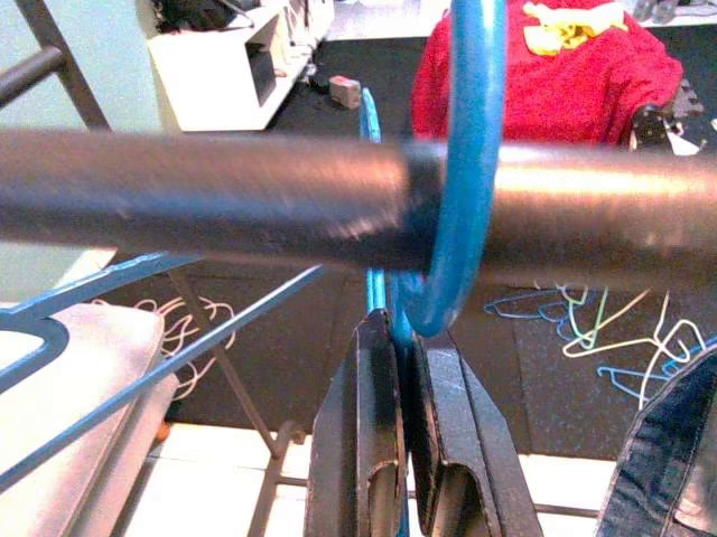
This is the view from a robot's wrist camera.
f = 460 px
Operator: Estimate the camera's range to the surface at (x=556, y=473). Use cm.
Robot: 89.9 cm
Operator: Estimate the camera's range to the surface at (x=536, y=412). Use cm.
Robot: 99.3 cm
Operator: Estimate the camera's range to the surface at (x=8, y=515). Use cm.
Robot: 57.5 cm
Operator: Estimate the camera's range to the surface at (x=76, y=103). Use cm.
Robot: 39.6 cm
Operator: Estimate the camera's range to the surface at (x=587, y=36). Use cm.
Robot: 116.6 cm
Operator: Estimate the camera's range to the surface at (x=78, y=244). Use cm.
Robot: 6.7 cm
